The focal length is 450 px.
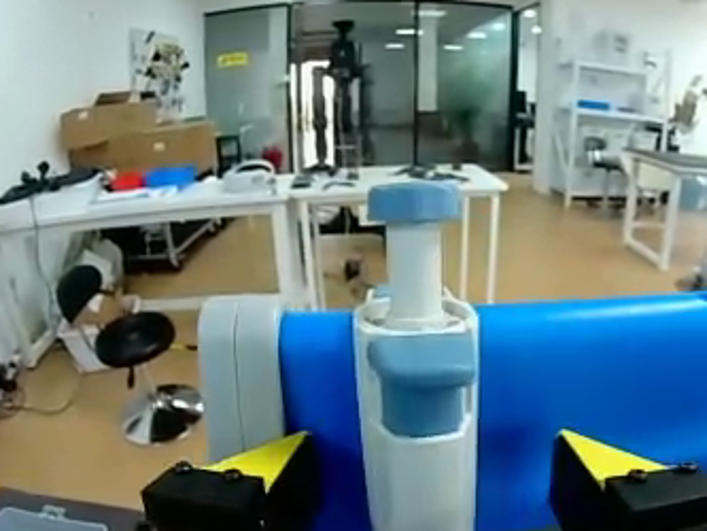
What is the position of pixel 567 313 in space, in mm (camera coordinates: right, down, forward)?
(58, 13, 113)

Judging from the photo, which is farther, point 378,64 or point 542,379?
point 378,64

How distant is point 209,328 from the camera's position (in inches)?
4.54

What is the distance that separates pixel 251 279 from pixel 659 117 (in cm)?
422.3

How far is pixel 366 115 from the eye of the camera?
294.7 cm

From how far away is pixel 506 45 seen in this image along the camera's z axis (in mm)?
5014

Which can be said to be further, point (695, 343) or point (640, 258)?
point (640, 258)

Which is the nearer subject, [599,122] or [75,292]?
[75,292]

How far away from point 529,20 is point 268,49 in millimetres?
3301

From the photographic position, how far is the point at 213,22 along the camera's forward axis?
16.695 feet

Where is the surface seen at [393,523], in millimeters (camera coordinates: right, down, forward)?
(8, 63, 98)

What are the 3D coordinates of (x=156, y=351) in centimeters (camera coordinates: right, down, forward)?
(-67.7, 28.2, 140.8)

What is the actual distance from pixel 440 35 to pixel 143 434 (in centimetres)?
529.3

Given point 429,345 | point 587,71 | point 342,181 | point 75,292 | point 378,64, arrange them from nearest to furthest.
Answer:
point 429,345
point 75,292
point 342,181
point 587,71
point 378,64

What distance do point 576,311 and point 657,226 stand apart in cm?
397.0

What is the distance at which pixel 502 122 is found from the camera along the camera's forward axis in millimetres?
5377

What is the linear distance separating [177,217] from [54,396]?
1.084m

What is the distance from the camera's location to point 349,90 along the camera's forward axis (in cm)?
279.9

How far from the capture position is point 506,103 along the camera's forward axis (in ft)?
17.353

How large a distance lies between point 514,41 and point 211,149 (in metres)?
4.012

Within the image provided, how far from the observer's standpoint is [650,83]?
3.696 metres

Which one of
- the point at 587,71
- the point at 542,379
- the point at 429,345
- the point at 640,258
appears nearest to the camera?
the point at 429,345

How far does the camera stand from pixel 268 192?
5.236 feet
